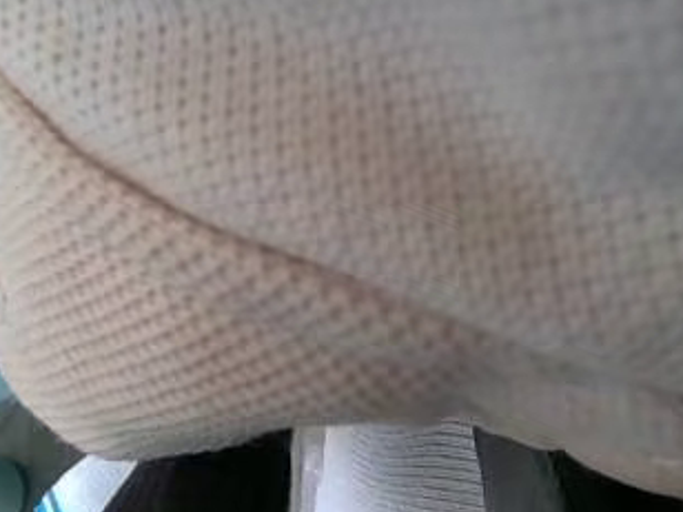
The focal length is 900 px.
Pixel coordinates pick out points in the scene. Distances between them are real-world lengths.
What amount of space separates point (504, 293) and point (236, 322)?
17 millimetres

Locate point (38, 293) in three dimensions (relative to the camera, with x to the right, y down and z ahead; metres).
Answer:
(-0.021, 0.003, 0.061)

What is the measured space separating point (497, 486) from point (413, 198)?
4.2 cm

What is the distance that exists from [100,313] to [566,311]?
0.097ft

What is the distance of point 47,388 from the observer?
2.49 inches

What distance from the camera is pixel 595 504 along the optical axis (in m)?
0.066

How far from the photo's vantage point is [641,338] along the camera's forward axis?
0.176 feet

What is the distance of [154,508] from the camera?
0.065 m

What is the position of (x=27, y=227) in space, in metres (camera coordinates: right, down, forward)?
(-0.021, -0.002, 0.060)

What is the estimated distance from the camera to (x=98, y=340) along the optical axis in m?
0.060

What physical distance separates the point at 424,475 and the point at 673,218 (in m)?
0.064

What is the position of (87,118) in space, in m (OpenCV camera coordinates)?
(-0.016, -0.009, 0.057)

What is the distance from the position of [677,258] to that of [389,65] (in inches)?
0.79

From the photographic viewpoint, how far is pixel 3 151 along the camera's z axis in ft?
0.198

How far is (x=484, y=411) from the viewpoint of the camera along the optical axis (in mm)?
62

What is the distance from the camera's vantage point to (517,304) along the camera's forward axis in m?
0.054

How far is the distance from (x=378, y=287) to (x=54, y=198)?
2.2cm

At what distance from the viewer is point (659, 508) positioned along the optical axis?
0.066m
